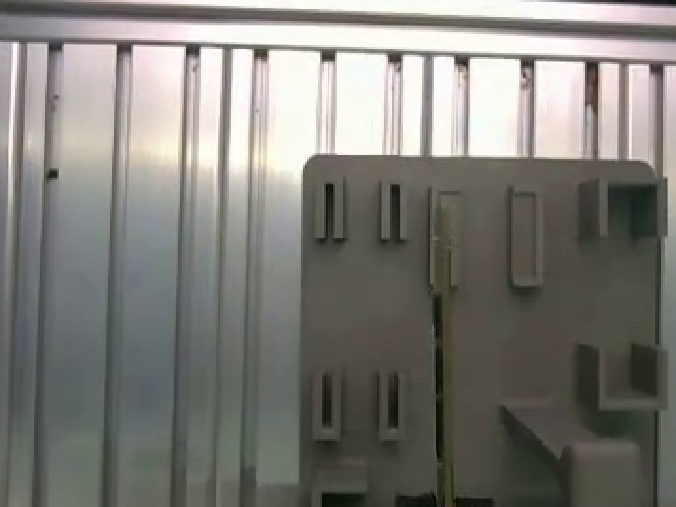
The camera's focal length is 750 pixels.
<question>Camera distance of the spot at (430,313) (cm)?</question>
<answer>43.2</answer>
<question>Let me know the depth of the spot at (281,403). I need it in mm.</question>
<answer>441</answer>
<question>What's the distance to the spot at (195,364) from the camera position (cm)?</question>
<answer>44.3</answer>
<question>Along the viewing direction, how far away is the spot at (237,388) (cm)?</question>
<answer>44.2</answer>
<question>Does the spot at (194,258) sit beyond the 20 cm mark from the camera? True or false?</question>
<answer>True</answer>
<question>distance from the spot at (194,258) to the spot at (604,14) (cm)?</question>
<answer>28.5</answer>
